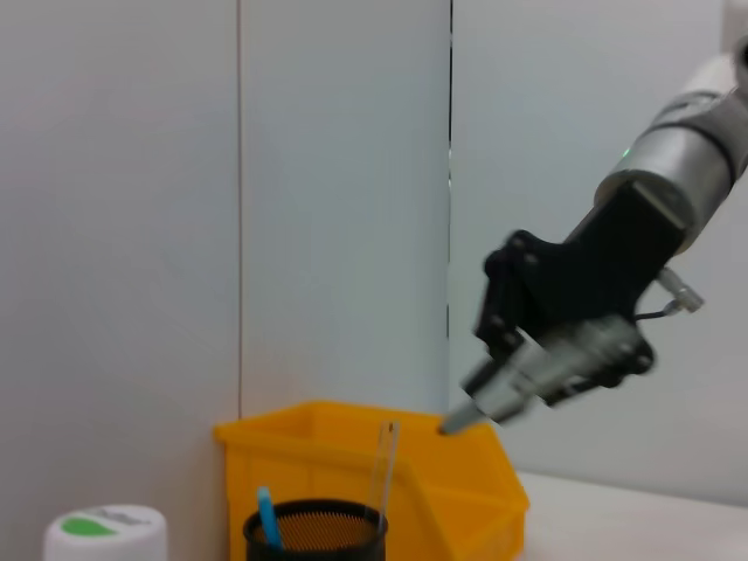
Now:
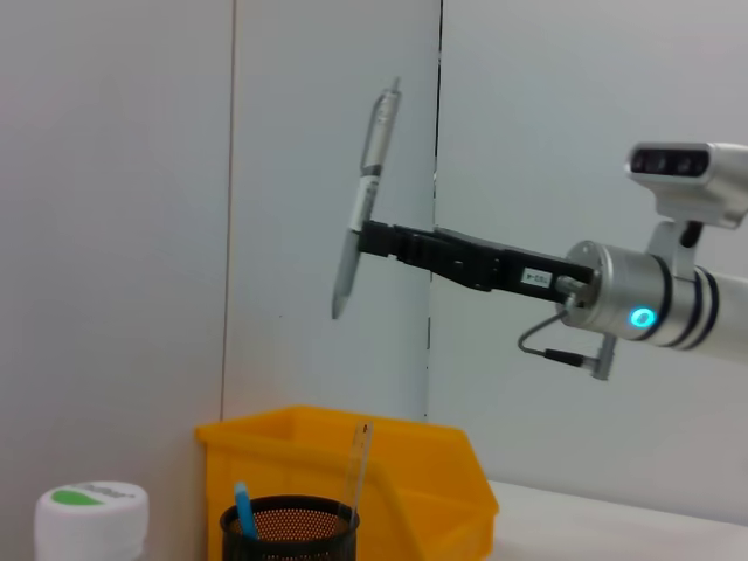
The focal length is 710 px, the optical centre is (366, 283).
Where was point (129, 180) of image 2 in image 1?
[137, 174]
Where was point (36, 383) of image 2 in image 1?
[48, 388]
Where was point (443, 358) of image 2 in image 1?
[463, 347]
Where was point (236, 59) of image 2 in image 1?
[244, 44]
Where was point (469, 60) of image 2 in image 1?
[483, 39]
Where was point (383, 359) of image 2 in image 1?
[403, 350]
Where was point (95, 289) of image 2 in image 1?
[106, 288]
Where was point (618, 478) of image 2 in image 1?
[648, 466]
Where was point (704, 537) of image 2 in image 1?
[740, 526]
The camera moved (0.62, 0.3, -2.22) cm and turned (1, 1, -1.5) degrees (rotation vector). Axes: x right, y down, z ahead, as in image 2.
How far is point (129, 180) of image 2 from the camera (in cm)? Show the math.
In image 1: (137, 174)
Lens distortion: small
Without the rotation = (137, 174) rotated by (-1, -1, 1.5) degrees = (127, 180)
Disparity in x = 127 − 129 = -2 px, too small to triangulate
Depth by eye ≈ 52.5 cm
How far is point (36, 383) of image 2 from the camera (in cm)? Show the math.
In image 1: (48, 388)
Lens distortion: small
Without the rotation = (48, 388) rotated by (-1, -1, 1.5) degrees = (29, 393)
Disparity in y = 393 − 383 = 10 px
Pixels from centre = 393 − 283 = 110 px
Depth = (focal length × move down − pixels from centre × move ahead) ÷ disparity = (710 × 0.3 − 110 × (-2.22)) ÷ 10 = (213 − (-244.2)) ÷ 10 = 457.2 ÷ 10 = 45.7 cm
